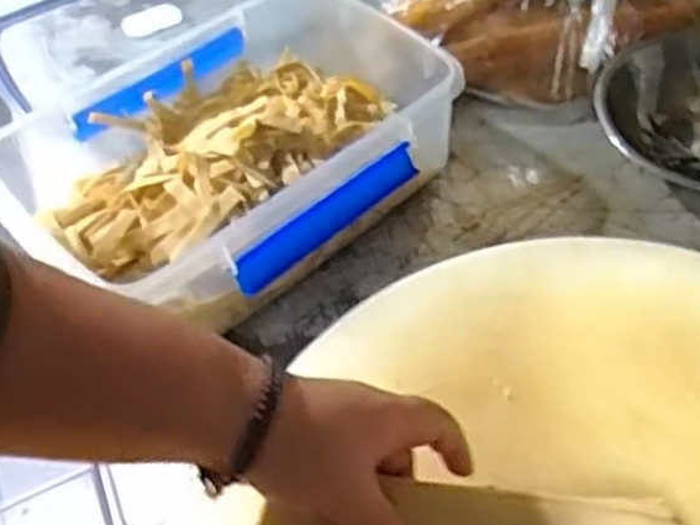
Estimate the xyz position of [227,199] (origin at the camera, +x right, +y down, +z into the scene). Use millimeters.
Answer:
(-82, -44, 589)

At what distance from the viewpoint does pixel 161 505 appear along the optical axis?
52.8cm

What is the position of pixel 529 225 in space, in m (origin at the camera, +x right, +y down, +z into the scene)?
(0.136, -0.028, 0.631)

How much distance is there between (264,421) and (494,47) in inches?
17.36

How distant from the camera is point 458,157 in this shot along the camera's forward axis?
69.1 centimetres

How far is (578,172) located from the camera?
666 millimetres

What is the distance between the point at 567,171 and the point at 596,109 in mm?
65

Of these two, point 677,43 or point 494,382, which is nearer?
point 494,382

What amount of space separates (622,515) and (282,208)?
27.3 cm

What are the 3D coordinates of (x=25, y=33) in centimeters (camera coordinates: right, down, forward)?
(-32.0, -22.9, 87.2)

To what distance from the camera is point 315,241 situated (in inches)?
22.62

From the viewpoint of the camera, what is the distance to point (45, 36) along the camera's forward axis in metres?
0.865

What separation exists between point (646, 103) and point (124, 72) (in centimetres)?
41.7

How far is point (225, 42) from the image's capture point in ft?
2.310

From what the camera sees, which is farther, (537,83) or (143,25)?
(143,25)

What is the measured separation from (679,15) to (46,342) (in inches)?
23.49

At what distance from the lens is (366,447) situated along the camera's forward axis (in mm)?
392

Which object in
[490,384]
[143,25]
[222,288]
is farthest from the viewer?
[143,25]

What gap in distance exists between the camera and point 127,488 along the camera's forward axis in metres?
0.542

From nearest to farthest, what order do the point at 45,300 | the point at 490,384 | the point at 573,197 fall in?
the point at 45,300
the point at 490,384
the point at 573,197

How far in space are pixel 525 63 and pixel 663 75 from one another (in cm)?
11.6

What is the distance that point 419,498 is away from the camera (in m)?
0.423
